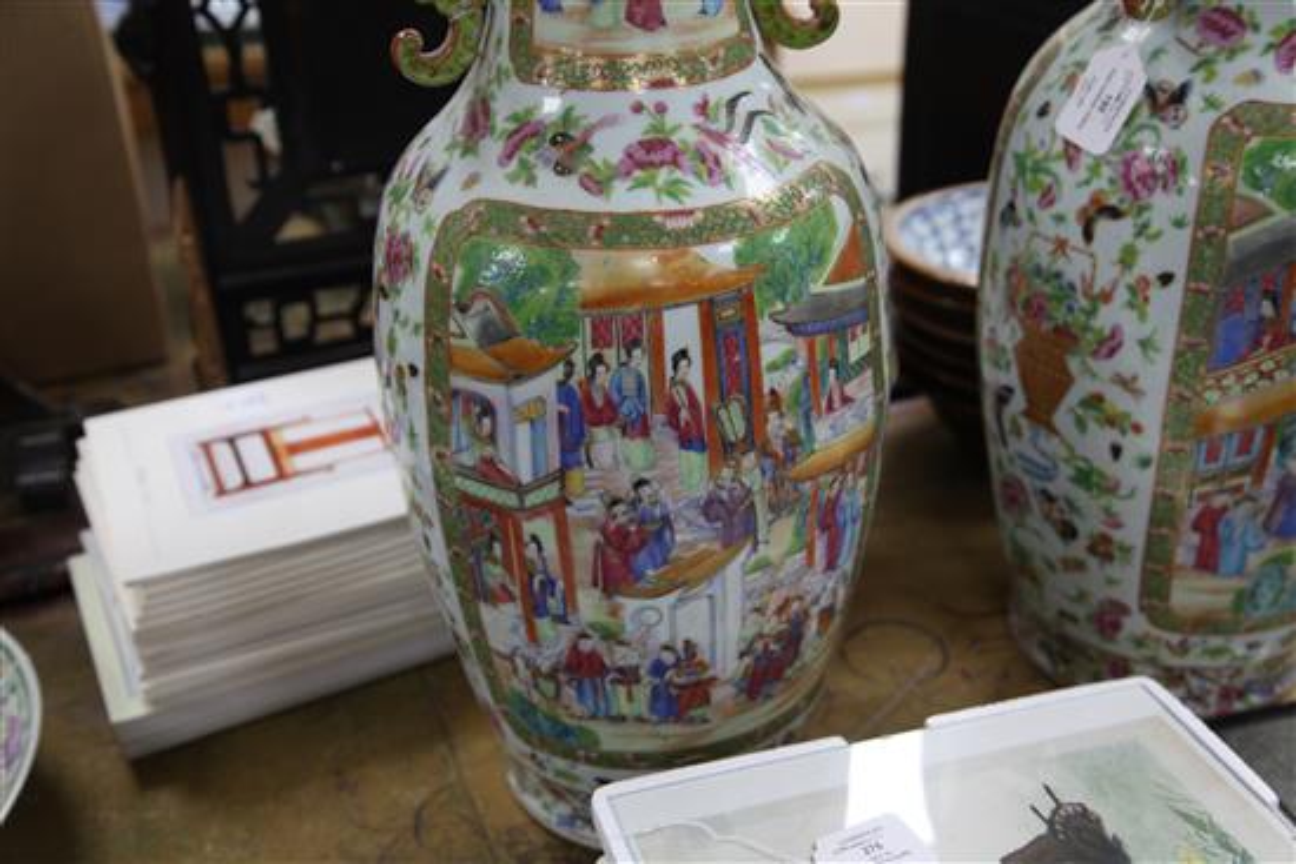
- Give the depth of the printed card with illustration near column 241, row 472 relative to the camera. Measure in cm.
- The depth is 123 cm.
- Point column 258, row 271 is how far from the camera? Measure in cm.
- About 138 cm.
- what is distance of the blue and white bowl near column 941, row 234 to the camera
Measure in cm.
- Depth: 143 cm.
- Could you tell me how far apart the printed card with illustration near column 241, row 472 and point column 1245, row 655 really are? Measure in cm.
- About 55 cm apart.
